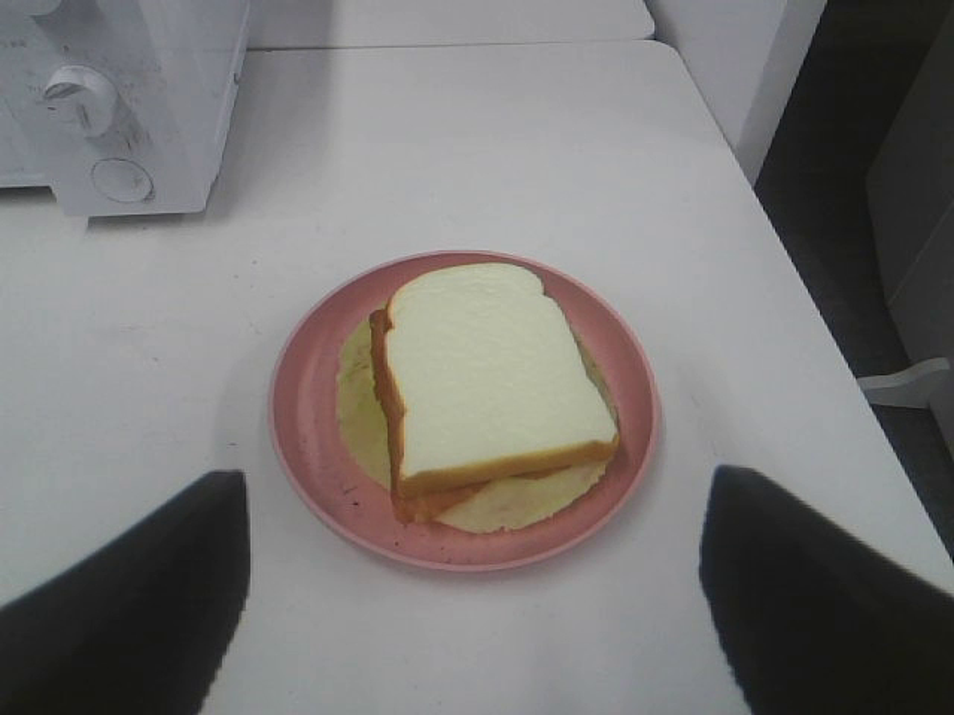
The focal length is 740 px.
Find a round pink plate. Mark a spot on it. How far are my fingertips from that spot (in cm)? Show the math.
Where the fingertips would meet: at (478, 522), depth ≈ 12.0 cm
Round pink plate: at (304, 434), depth ≈ 39.7 cm
Ahead = object depth − fingertip depth = 39.7 − 12.0 = 27.7 cm
Right of the fingertips ≈ -9.2 cm
Down from the fingertips ≈ 2.5 cm
Straight-line distance = √(ahead² + right² + down²) = √(27.7² + (-9.2)² + 2.5²) = 29.3 cm
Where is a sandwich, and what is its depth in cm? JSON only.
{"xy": [486, 374], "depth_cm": 37.6}
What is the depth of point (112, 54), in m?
0.419
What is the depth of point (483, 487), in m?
0.359
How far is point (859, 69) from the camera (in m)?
2.077
